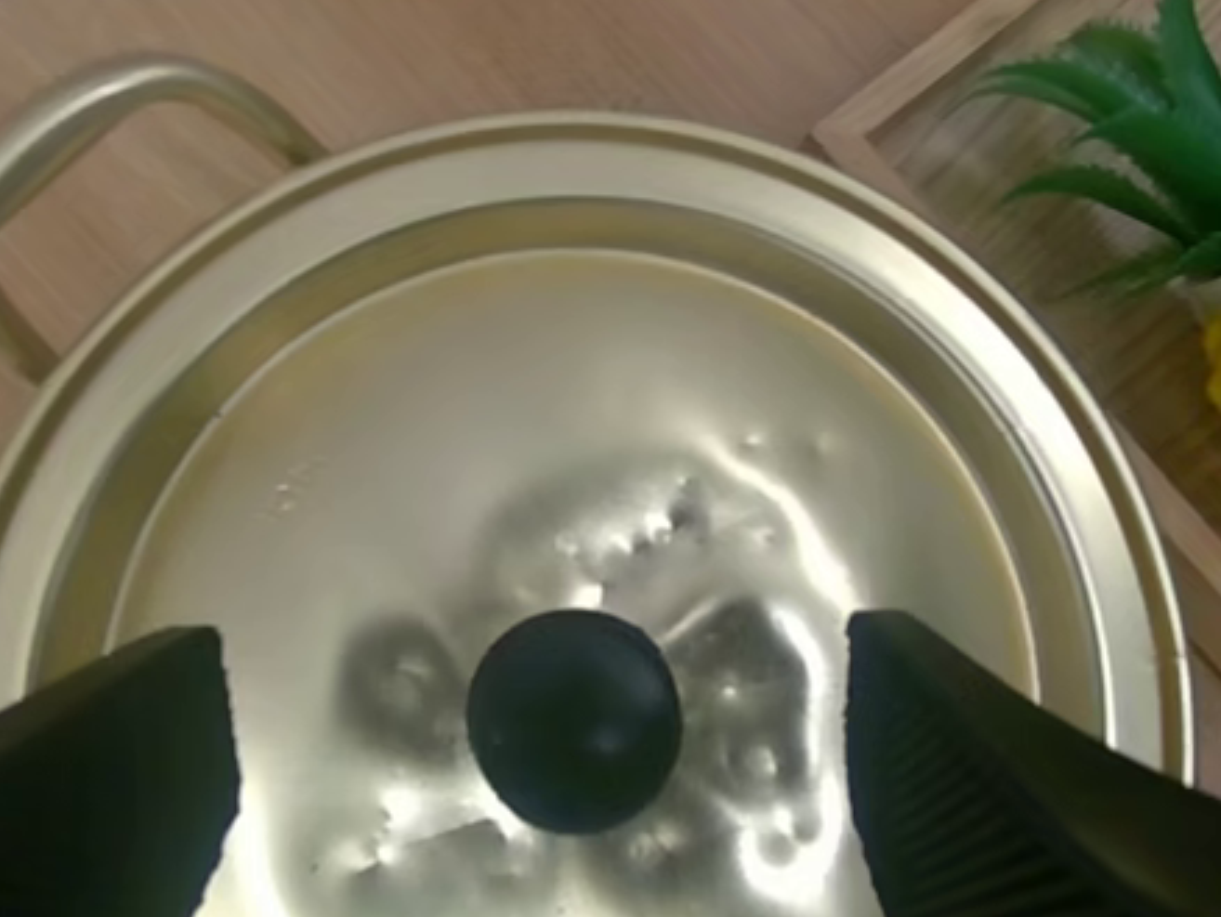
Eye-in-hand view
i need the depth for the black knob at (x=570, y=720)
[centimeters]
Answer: 11.9 centimeters
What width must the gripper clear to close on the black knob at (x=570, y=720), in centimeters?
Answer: 2.4 centimeters
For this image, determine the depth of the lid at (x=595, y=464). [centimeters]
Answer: 15.2 centimeters
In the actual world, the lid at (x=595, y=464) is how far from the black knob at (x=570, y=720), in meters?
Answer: 0.043 meters
